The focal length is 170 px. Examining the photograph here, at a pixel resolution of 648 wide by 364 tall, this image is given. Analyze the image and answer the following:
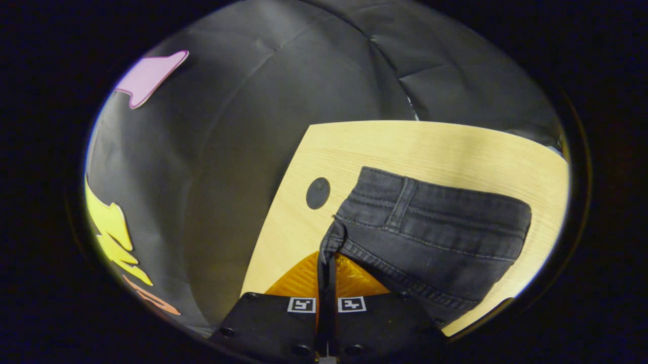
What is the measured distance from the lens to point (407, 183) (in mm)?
146

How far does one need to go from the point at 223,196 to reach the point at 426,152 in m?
0.370

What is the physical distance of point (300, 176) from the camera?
0.328 m

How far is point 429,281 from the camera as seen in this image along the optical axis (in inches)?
3.61

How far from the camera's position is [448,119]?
51.3 cm

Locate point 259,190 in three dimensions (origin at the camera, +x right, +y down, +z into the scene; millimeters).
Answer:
(-154, 13, 363)

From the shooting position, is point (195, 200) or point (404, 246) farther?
point (195, 200)

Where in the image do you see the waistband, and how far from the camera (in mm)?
[431, 212], 120 mm

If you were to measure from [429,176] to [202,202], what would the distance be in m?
0.387

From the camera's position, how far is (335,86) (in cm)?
34.3

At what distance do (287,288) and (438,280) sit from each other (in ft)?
0.388

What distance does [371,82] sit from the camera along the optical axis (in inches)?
13.91

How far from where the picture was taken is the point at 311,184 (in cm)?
29.0

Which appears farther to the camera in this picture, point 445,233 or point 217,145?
point 217,145

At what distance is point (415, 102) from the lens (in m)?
0.524

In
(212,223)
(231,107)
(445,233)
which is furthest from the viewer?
(212,223)

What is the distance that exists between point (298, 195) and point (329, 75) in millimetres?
348

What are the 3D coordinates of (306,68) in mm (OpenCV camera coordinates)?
(-45, -328, 295)
